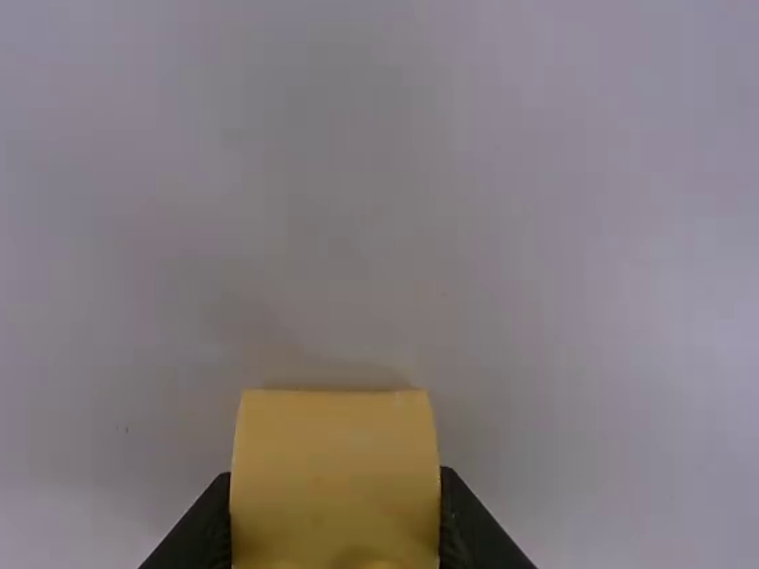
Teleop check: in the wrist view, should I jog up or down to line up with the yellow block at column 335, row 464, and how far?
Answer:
1.8 centimetres up.
